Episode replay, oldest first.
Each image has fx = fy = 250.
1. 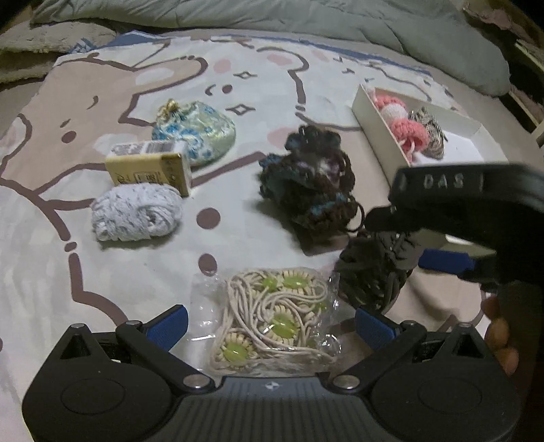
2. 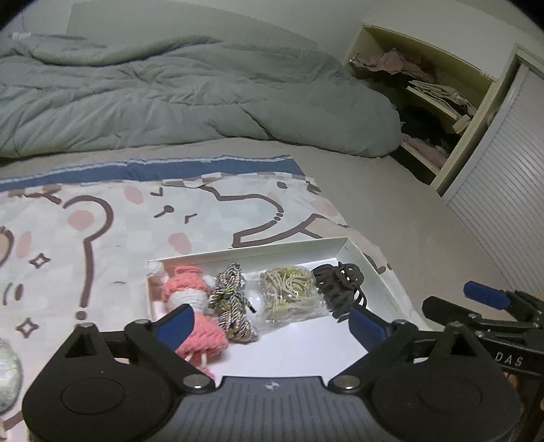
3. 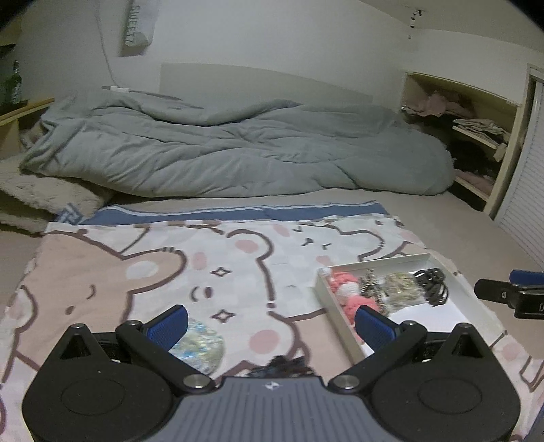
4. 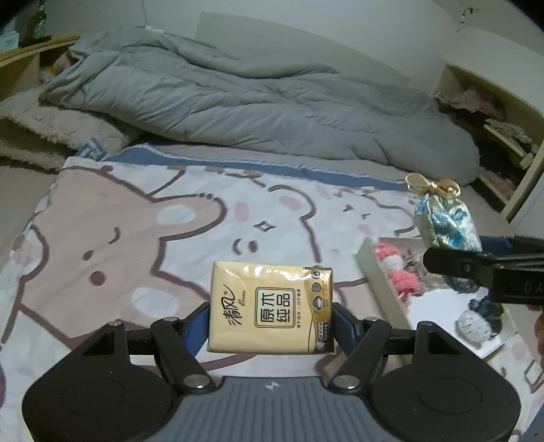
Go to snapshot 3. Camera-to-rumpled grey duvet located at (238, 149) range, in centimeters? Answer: 79.4
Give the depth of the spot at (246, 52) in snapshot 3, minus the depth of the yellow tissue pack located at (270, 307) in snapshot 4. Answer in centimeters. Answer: 80.5
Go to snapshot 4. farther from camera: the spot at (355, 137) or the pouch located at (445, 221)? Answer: spot at (355, 137)
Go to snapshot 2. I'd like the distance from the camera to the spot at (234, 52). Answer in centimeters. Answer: 72.4
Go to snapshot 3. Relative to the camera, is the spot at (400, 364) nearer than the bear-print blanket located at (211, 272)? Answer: yep
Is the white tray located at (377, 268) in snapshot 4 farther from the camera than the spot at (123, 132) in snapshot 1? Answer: yep
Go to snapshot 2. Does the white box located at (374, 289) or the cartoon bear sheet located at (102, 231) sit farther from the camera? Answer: white box
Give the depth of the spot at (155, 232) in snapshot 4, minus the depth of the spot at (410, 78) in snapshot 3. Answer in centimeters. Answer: -81.0
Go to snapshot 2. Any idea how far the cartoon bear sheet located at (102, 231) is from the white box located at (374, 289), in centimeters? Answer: 42.6
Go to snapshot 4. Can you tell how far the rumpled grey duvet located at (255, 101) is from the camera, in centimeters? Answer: 68.1
